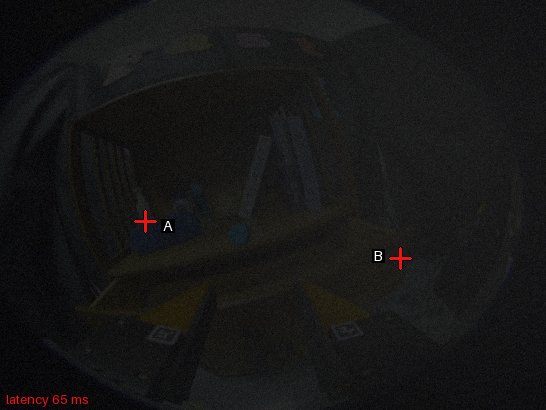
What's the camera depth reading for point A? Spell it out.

Forty-seven centimetres.

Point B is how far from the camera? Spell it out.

Twenty-five centimetres.

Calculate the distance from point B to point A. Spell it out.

Sixty-four centimetres.

